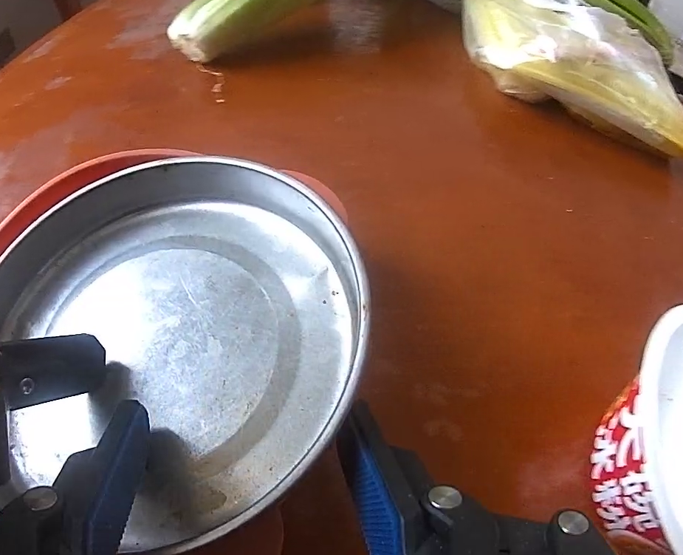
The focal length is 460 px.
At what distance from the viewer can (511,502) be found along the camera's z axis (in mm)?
149

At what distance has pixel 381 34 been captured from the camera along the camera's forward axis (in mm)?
333

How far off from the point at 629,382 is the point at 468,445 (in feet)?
0.32

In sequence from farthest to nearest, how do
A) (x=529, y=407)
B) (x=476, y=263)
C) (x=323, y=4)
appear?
1. (x=323, y=4)
2. (x=476, y=263)
3. (x=529, y=407)

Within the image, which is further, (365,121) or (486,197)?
(365,121)

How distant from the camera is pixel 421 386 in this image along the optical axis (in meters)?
0.17

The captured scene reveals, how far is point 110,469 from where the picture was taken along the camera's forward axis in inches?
3.05

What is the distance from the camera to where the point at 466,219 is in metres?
0.22

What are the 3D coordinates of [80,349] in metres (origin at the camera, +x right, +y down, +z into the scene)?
(-0.074, 0.021, 0.113)

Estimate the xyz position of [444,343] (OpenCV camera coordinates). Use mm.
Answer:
(43, 26, 182)

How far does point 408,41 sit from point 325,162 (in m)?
0.18

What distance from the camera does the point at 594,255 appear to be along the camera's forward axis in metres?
0.23

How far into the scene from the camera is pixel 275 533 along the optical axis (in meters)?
0.11

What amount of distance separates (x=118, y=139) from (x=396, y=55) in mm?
210

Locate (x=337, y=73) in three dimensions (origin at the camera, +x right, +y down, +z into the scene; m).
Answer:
(0.002, -0.137, 0.286)

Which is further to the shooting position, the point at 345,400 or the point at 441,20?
the point at 441,20

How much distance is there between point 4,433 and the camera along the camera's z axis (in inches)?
2.44

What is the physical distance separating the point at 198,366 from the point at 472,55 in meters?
0.30

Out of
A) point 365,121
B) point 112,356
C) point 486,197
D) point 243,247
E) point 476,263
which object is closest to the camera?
point 112,356

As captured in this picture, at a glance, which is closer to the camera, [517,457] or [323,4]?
[517,457]

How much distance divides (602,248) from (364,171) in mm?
145

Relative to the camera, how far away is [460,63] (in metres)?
0.32

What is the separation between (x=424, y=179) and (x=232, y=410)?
0.16m
